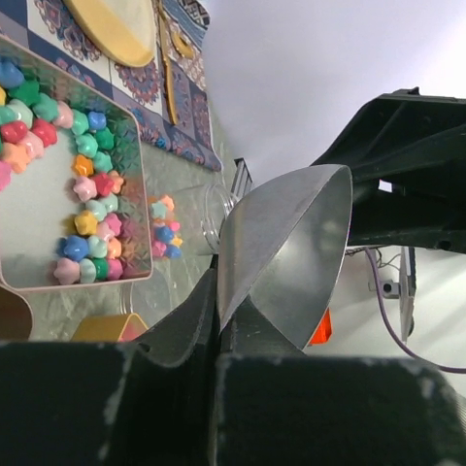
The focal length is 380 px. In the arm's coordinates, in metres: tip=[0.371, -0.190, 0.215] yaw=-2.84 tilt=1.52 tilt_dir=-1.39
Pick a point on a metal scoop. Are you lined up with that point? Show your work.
Metal scoop: at (289, 225)
Going straight down, the gripper lands: left of the image
Error right in the image ≈ -0.023 m (as if seen from straight overhead; perspective puts the point's pixel right of the landing spot)
Error up in the image ≈ 0.003 m
Image right, in the arm's axes = (cos(yaw), sin(yaw)) = (cos(-2.84), sin(-2.84)) = (-0.955, -0.297)
Image up, in the arm's axes = (-sin(yaw), cos(yaw)) = (0.297, -0.955)
Move = error right · image right + error up · image up = -0.023 · (-0.955, -0.297) + 0.003 · (0.297, -0.955) = (0.023, 0.004) m
Target = tip + move = (0.371, -0.190) + (0.023, 0.004) = (0.394, -0.186) m
Length of the move = √(0.023² + 0.004²) = 0.023 m
Lined up (within 0.02 m)? 0.023 ≥ 0.02, so no
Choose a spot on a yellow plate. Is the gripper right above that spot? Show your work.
Yellow plate: at (119, 26)
Going straight down, the gripper lands: left of the image
Error right in the image ≈ 0.054 m
Error up in the image ≈ 0.398 m
Image right, in the arm's axes = (cos(yaw), sin(yaw)) = (cos(-2.84), sin(-2.84)) = (-0.955, -0.297)
Image up, in the arm's axes = (-sin(yaw), cos(yaw)) = (0.297, -0.955)
Move = error right · image right + error up · image up = 0.054 · (-0.955, -0.297) + 0.398 · (0.297, -0.955) = (0.067, -0.396) m
Target = tip + move = (0.371, -0.190) + (0.067, -0.396) = (0.438, -0.586) m
Length of the move = √(0.067² + (-0.396)²) = 0.402 m
Lined up (within 0.02 m)? 0.402 ≥ 0.02, so no
